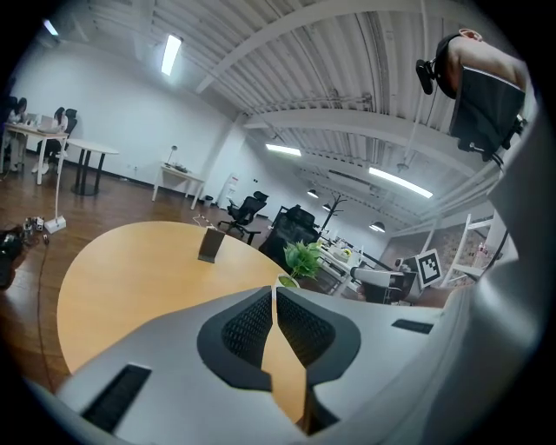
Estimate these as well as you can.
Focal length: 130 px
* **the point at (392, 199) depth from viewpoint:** 11.3 feet
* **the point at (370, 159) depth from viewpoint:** 8.7 feet
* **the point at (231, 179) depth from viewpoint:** 13.3 feet
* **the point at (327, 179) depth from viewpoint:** 16.2 feet
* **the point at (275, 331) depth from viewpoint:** 1.2 feet
